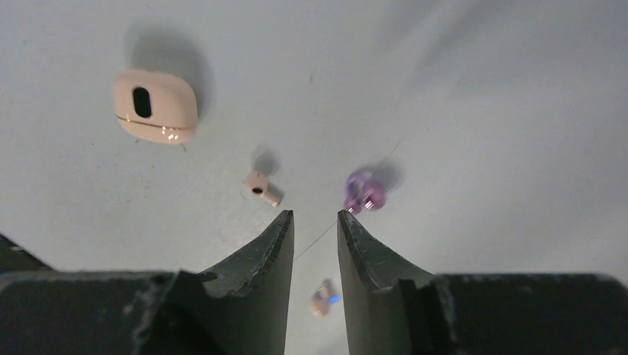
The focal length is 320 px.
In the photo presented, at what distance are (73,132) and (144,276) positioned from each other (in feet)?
0.894

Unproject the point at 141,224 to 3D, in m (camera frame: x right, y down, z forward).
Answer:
(-0.154, 0.040, 0.277)

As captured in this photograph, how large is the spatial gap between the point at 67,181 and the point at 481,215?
12.92 inches

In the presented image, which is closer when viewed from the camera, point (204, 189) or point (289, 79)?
point (289, 79)

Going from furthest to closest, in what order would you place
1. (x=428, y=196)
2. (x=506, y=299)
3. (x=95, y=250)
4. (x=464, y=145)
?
(x=95, y=250) > (x=428, y=196) > (x=464, y=145) > (x=506, y=299)

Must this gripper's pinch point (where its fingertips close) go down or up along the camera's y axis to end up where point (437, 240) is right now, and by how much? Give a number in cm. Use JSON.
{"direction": "down", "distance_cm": 2.6}

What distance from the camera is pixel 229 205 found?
0.246 metres

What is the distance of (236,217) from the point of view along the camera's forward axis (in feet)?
0.823

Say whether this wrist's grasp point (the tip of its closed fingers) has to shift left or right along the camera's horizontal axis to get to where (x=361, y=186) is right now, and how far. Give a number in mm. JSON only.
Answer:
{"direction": "right", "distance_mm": 31}

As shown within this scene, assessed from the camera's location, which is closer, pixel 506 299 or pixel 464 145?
pixel 506 299

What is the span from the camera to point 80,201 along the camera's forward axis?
27.9cm

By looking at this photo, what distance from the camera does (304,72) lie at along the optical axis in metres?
0.186

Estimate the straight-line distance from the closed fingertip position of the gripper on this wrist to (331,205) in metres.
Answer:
0.078

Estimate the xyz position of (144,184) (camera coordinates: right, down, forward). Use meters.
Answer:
(-0.137, 0.004, 0.253)

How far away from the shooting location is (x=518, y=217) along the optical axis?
0.202 m

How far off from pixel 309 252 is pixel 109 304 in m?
0.226

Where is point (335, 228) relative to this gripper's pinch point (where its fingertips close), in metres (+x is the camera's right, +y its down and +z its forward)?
(0.015, 0.020, 0.087)

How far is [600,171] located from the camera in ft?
0.587

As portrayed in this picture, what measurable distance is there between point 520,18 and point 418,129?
7.2 cm

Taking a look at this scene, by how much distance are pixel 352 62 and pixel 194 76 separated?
0.100m

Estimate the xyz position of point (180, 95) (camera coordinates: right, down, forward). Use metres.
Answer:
(-0.082, -0.050, 0.191)

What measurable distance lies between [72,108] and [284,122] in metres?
0.163

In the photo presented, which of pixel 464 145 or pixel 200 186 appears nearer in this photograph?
pixel 464 145

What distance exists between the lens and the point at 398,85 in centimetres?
17.9

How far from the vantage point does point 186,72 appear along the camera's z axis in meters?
0.201

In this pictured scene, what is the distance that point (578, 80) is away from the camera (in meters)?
0.160

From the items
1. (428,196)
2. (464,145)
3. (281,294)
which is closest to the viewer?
(281,294)
